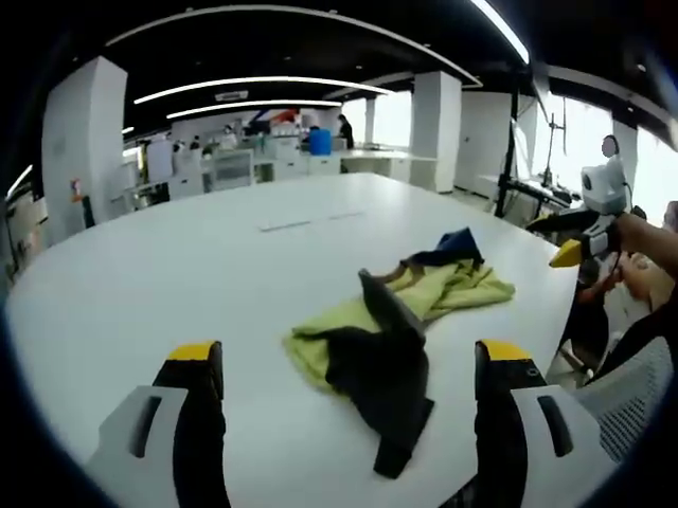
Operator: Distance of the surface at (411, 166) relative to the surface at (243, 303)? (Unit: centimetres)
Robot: Just about 423.4cm.
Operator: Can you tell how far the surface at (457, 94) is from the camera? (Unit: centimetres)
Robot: The camera is 336.1cm from the surface at (457, 94).
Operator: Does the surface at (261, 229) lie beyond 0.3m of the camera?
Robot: Yes.
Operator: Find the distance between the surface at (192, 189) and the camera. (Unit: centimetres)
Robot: Estimated at 176.6cm.
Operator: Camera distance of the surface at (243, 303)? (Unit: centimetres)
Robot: Estimated at 29.2cm.
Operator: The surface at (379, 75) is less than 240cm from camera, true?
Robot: No.
